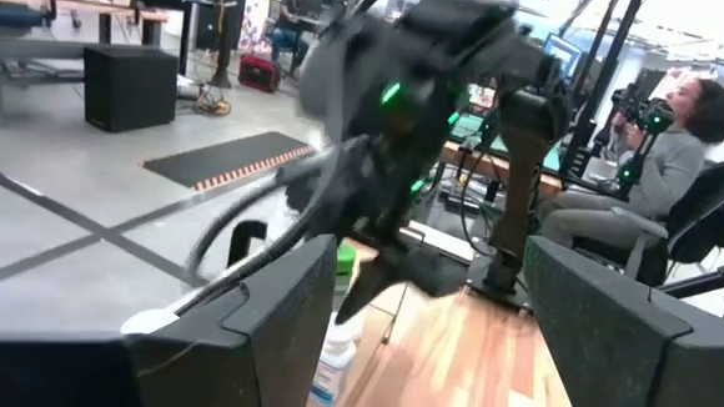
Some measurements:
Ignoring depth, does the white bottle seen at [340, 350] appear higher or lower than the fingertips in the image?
Lower
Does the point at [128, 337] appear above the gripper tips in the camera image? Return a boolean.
False
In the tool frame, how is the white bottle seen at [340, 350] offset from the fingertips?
Left by 0.070 m, down by 0.226 m, forward by 0.213 m
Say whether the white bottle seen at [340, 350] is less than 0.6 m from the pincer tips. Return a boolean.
True
